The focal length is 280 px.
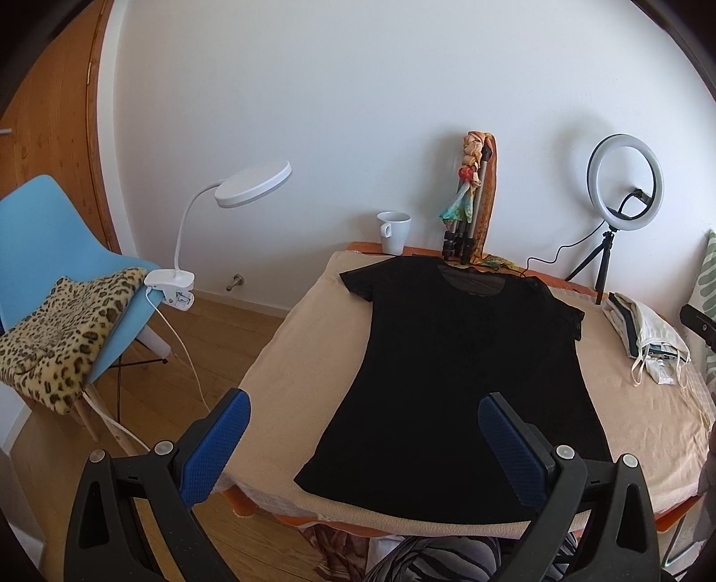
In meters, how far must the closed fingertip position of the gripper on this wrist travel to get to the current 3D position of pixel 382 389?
0.225

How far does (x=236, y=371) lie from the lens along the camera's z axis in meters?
0.806

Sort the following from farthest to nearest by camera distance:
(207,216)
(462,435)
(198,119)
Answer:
(207,216), (198,119), (462,435)

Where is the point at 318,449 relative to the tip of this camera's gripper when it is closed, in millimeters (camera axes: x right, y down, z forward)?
(-47, 118, 143)

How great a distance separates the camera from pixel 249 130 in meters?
0.615

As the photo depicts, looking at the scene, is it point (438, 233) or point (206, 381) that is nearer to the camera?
point (438, 233)

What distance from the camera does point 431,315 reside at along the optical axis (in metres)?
0.461

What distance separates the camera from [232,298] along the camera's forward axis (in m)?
1.040

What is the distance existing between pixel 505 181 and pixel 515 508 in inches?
25.53

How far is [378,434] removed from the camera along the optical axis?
0.957ft

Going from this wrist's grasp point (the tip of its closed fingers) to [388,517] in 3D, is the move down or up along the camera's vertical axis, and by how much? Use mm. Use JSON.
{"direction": "down", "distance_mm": 173}

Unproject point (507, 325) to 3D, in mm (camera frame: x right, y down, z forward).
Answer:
(262, 28, 443)

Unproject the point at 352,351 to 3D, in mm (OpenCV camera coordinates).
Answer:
(-12, 61, 406)

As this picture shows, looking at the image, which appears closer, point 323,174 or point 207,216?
point 323,174

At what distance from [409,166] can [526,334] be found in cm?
45.9

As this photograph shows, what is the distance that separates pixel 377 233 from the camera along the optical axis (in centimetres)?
72.5

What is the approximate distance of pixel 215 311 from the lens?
1.028 meters

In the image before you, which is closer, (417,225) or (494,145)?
(494,145)

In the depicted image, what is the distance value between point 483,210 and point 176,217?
106.8cm

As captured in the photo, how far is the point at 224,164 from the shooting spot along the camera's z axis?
694 millimetres

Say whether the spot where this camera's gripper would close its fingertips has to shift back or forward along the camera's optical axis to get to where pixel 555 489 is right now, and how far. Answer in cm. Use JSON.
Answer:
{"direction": "back", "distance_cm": 8.3}

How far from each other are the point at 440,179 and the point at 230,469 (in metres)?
0.694

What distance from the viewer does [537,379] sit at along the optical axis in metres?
0.344

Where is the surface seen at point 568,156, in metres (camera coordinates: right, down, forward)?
(0.500, -0.370, 0.444)

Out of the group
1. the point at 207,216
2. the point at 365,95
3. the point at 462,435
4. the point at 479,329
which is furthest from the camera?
the point at 207,216

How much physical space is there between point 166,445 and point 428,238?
714mm

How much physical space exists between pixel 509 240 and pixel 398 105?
437mm
